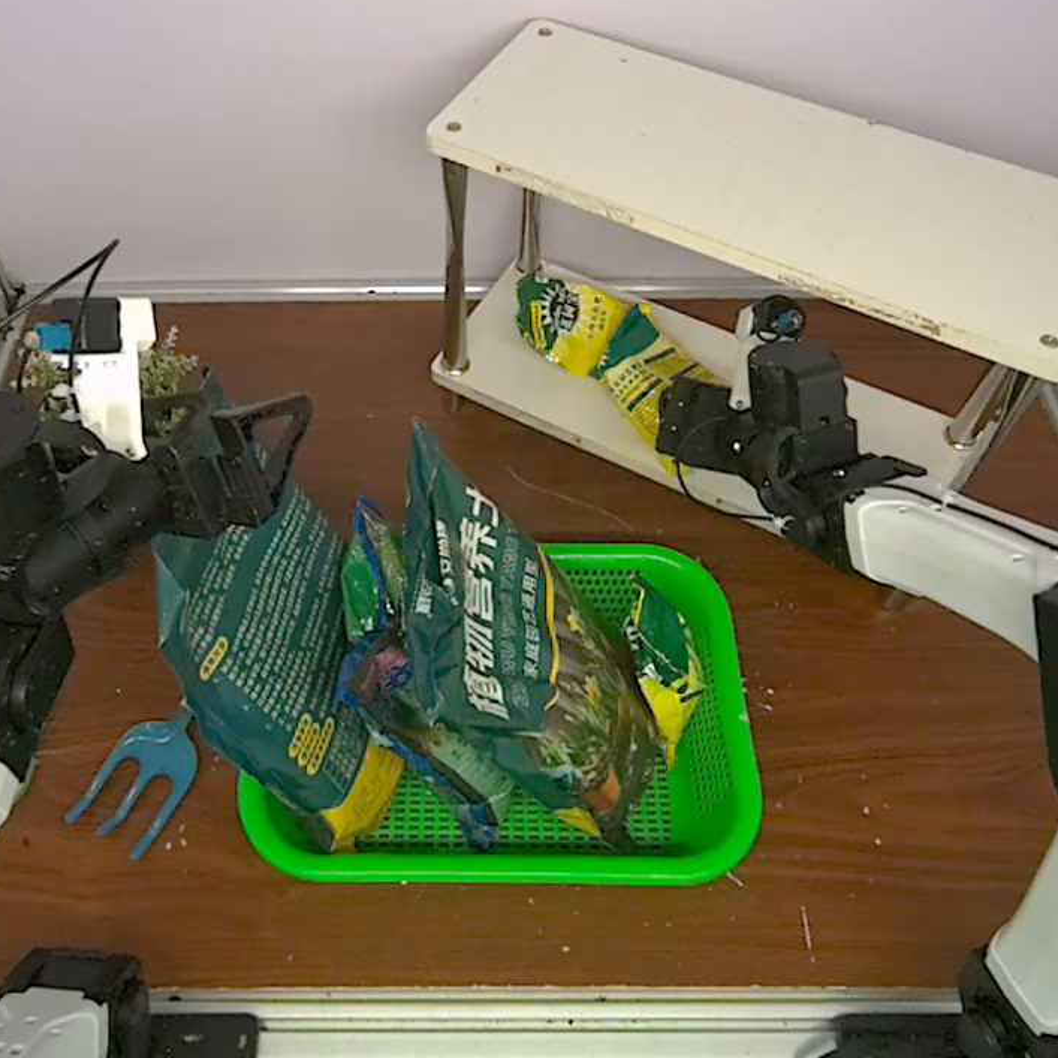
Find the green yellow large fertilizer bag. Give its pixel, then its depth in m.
(503, 641), 0.726 m
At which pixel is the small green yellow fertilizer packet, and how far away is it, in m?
(665, 645), 0.844 m
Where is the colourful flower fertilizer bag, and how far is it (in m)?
(376, 590), 0.782 m
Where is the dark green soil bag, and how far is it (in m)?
(258, 630), 0.726 m
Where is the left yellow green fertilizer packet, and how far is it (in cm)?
(590, 331), 106.7 cm
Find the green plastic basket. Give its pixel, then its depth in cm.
(416, 831), 85.1 cm
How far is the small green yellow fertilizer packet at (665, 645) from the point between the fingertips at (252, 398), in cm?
38.2
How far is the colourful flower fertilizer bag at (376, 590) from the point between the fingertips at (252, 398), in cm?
18.0
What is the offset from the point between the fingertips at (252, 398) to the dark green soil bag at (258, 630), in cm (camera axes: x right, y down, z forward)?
-0.2, 15.6, 3.2
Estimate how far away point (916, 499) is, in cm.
65.3
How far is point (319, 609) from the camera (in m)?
0.787
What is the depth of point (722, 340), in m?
1.102
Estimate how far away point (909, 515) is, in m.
0.653
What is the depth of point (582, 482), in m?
1.057
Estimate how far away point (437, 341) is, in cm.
105.0
